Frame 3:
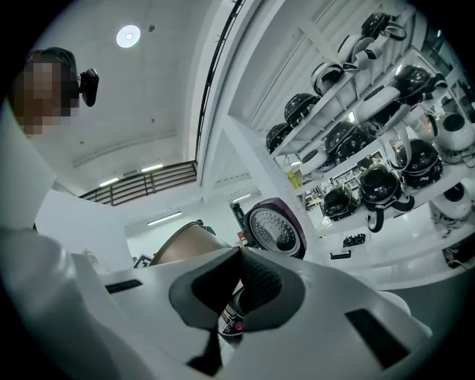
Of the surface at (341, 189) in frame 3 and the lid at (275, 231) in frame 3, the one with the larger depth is the surface at (341, 189) in frame 3.
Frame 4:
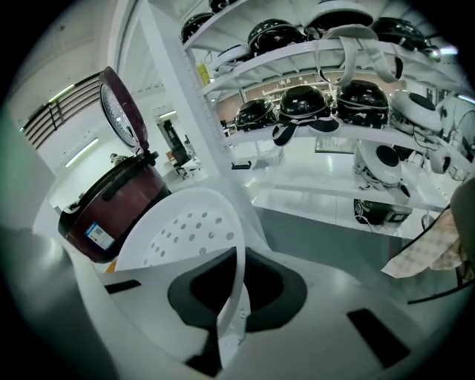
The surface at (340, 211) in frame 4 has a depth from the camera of 0.90 m.
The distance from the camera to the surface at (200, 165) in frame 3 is 2.56 m.
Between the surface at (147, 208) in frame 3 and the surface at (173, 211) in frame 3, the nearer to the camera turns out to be the surface at (147, 208) in frame 3.
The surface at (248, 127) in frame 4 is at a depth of 0.82 m.
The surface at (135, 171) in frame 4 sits 0.23 m from the camera.
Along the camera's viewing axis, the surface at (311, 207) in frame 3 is 5.45 m out.
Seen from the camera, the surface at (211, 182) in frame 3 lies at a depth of 3.08 m.
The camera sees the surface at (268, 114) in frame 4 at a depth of 0.80 m.
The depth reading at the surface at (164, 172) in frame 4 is 3.82 m.
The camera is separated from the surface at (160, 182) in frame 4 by 0.30 m.
